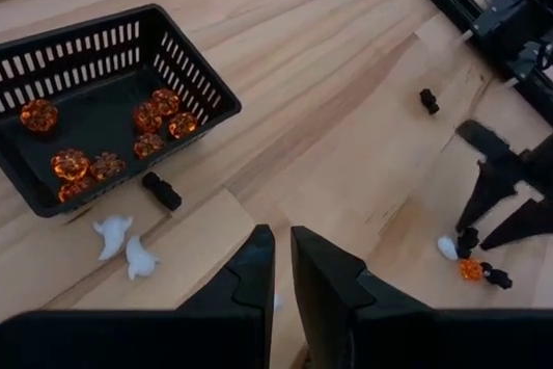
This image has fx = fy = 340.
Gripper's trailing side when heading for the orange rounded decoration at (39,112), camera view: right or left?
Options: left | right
right

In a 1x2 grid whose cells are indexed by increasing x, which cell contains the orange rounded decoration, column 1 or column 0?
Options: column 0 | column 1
column 0

